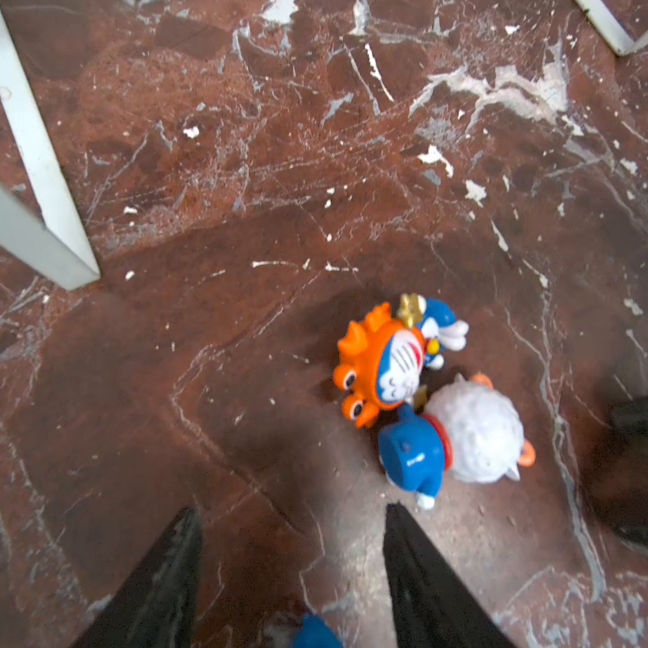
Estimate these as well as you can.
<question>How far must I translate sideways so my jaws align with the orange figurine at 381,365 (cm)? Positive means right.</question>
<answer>2.9</answer>
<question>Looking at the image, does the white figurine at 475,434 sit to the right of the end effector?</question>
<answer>Yep</answer>
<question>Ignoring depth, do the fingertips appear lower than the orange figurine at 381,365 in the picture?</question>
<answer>Yep</answer>
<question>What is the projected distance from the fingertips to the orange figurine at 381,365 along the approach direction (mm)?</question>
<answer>35</answer>
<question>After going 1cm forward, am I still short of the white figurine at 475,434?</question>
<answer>Yep</answer>
